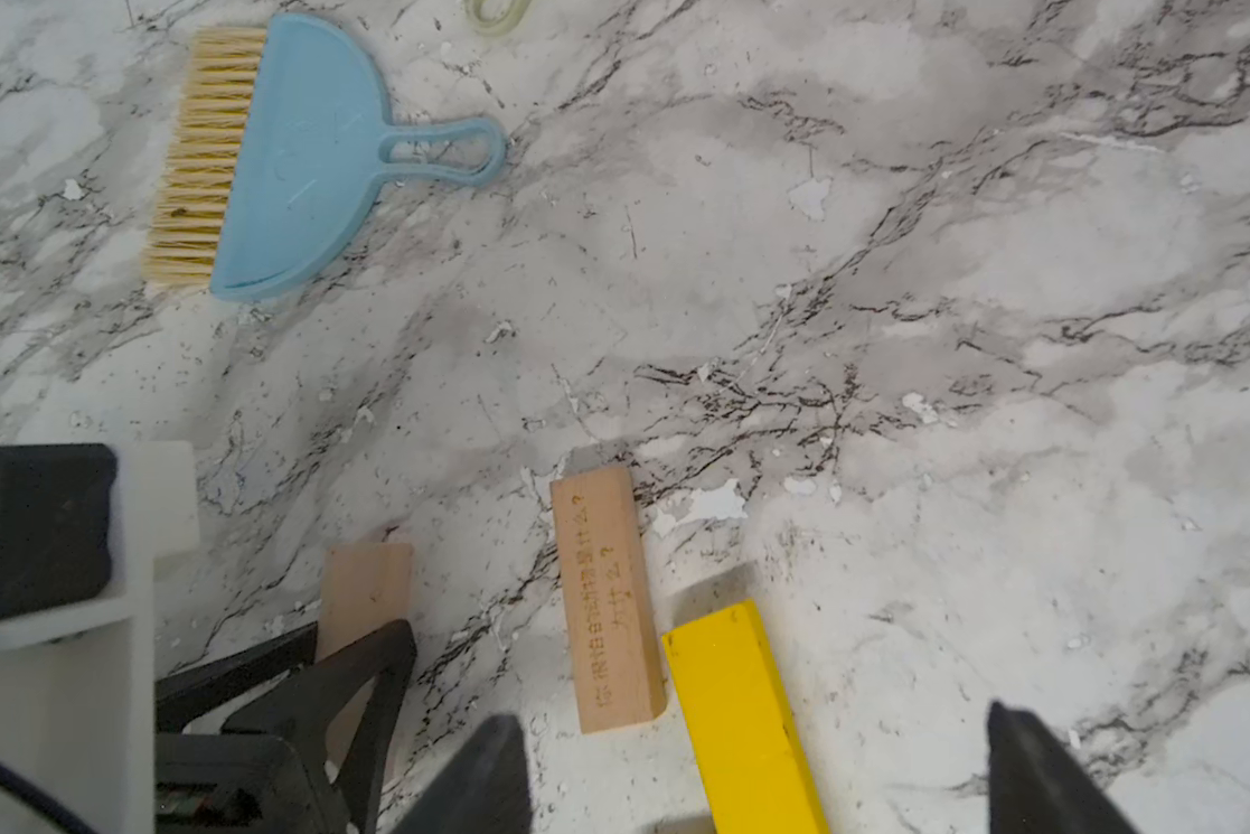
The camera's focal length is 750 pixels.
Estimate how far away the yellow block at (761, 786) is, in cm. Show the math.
True span ≈ 3.2 cm
Edges: (709, 803), (810, 772)
Span in pixels = sqrt((810 - 709)^2 + (803 - 772)^2) = 106 px
Distance = focal length * true span / span in pixels = 750 * 3.2 / 106 = 22.6 cm
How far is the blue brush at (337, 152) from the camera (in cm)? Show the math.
True span ≈ 9.5 cm
Edges: (307, 280), (361, 51)
Span in pixels = sqrt((361 - 307)^2 + (280 - 51)^2) = 235 px
Distance = focal length * true span / span in pixels = 750 * 9.5 / 235 = 30.3 cm
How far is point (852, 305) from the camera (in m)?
0.26
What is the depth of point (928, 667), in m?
0.23
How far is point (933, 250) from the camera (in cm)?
26.2
